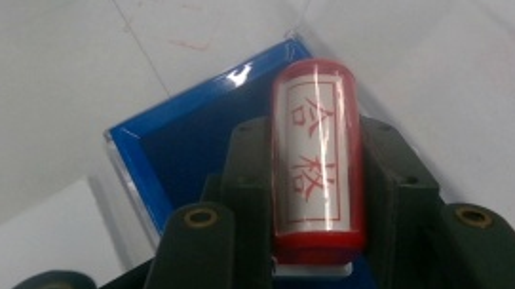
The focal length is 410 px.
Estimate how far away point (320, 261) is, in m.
0.089
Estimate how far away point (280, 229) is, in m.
0.084
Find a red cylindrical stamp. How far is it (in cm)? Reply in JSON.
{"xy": [318, 219], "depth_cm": 8.2}
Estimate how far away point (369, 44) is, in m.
0.190
